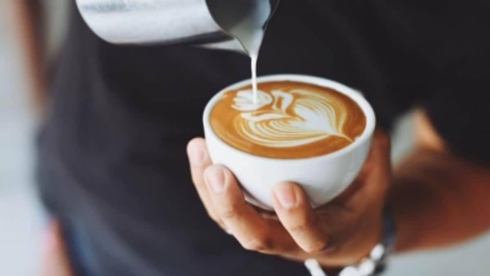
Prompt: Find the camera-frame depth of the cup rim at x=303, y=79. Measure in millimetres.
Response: Its depth is about 627 millimetres.

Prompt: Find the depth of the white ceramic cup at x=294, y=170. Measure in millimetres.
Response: Its depth is about 522 millimetres.

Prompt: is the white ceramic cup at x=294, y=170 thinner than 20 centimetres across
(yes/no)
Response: Yes

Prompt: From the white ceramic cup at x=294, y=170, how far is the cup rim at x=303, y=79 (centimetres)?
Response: Around 12.2 centimetres.

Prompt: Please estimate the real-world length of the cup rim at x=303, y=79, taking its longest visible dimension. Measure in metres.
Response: I'd put the cup rim at x=303, y=79 at 0.114 metres.

